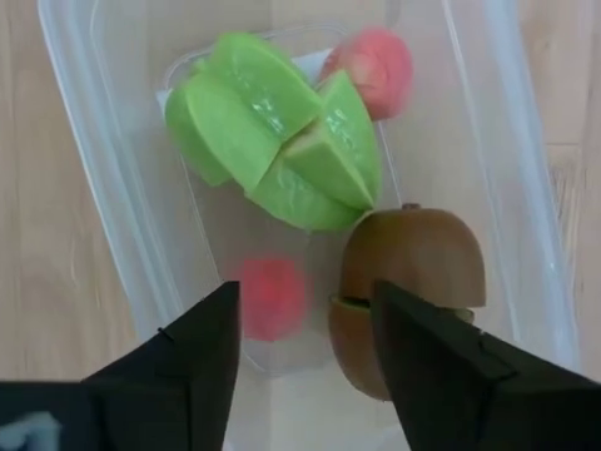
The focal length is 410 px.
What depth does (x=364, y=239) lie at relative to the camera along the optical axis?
0.440 ft

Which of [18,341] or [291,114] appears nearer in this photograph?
[291,114]

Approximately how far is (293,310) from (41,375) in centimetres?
10.0

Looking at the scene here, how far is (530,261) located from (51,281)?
0.656ft

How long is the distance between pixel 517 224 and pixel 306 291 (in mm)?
99

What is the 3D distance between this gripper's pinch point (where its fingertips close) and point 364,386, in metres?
0.042

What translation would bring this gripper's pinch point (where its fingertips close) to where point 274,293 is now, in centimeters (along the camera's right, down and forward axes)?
(-1.1, 0.8, 5.2)

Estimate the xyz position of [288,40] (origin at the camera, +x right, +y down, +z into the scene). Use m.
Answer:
(-0.005, -0.071, 0.157)

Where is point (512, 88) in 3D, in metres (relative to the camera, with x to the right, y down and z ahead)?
(0.090, -0.058, 0.180)

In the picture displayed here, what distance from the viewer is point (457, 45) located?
17.3cm

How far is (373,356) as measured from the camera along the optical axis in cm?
12.4

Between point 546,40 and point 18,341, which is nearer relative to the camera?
point 18,341

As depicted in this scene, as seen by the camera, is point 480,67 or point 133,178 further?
point 480,67

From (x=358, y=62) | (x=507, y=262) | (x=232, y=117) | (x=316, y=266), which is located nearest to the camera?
(x=232, y=117)

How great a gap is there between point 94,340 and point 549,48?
22.3 centimetres

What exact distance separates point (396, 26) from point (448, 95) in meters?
0.035

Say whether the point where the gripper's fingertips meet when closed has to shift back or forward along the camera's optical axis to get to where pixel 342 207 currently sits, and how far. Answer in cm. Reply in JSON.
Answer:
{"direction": "forward", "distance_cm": 2.2}

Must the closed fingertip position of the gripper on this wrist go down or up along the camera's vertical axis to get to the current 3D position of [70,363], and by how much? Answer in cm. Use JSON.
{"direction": "down", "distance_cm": 3.4}

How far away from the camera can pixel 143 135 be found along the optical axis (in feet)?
0.482

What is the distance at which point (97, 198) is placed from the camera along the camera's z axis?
14.5cm

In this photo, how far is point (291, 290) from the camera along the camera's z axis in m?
0.164

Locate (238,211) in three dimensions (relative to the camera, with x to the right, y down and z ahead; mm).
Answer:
(-24, -6, 157)

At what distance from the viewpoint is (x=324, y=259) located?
0.167 m

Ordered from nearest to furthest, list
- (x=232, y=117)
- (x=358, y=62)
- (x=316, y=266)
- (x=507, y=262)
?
(x=232, y=117) → (x=358, y=62) → (x=316, y=266) → (x=507, y=262)

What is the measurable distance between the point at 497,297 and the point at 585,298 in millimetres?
45

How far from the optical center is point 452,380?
0.224 ft

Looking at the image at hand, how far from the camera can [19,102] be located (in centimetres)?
13.6
